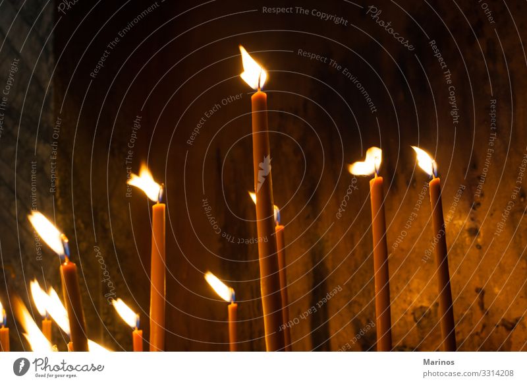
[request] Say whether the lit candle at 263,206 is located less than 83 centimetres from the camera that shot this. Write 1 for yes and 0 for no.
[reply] 1
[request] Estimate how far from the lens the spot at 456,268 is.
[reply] Around 73.3 centimetres.
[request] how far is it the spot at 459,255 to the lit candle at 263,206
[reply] Around 27.4 centimetres.
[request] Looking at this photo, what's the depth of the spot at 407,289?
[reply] Around 75.8 centimetres.
